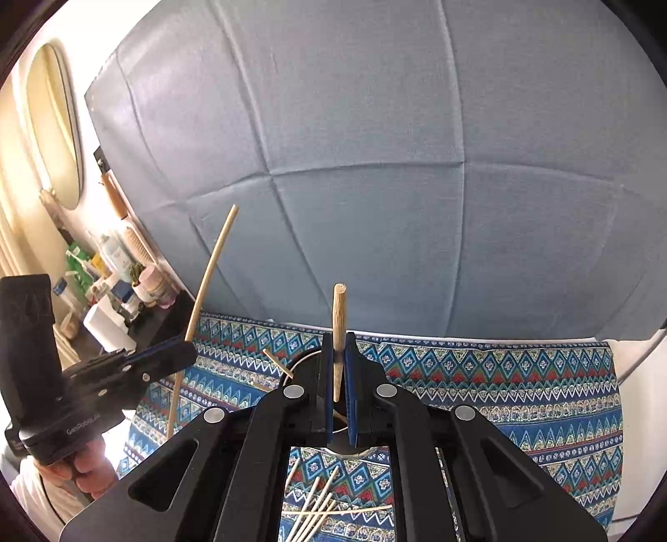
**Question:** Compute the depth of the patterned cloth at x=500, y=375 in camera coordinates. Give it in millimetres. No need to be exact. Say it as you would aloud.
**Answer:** three hundred forty-four millimetres

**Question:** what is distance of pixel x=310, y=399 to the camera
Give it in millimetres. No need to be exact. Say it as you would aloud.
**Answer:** eighty-one millimetres

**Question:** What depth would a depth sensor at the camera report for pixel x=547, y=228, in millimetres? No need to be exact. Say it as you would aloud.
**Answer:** two hundred eleven millimetres

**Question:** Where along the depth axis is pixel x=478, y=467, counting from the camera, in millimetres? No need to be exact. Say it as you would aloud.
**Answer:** forty-six millimetres

